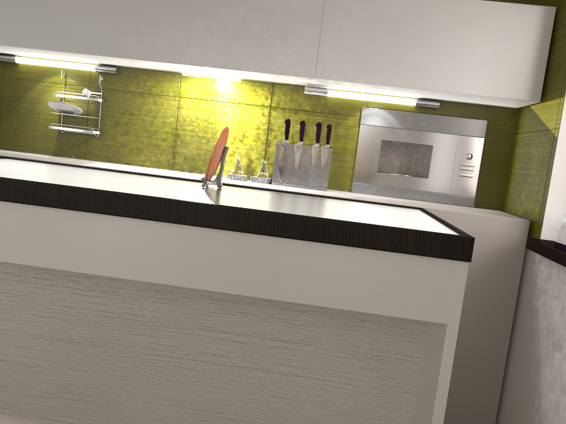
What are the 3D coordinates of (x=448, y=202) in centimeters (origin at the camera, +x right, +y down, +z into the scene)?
(89, -5, 289)

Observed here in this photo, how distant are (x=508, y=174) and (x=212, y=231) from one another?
2.17 m

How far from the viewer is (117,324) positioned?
1.45 meters

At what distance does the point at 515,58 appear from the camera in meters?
2.49

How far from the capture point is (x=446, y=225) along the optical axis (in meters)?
1.34

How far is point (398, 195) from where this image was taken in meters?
2.92

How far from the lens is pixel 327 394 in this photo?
141cm

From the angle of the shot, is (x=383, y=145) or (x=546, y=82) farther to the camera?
(x=383, y=145)

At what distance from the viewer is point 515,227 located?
2.44 meters

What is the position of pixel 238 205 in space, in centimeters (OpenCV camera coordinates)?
(-10, -1, 124)

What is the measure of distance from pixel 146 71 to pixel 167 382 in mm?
2033

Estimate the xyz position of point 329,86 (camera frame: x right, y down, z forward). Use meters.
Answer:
(0.25, -0.66, 2.83)

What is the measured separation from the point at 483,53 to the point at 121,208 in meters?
1.98

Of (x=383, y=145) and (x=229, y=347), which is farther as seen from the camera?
(x=383, y=145)

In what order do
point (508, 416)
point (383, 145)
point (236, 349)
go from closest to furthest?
point (236, 349) < point (508, 416) < point (383, 145)

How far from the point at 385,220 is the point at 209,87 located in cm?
193

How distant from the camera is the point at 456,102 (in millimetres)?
2853

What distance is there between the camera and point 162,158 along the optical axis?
303 centimetres

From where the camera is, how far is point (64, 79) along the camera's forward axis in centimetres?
304

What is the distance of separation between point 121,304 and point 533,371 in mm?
1738

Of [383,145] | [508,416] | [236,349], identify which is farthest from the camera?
[383,145]

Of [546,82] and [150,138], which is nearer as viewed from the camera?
[546,82]

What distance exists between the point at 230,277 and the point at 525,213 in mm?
1857
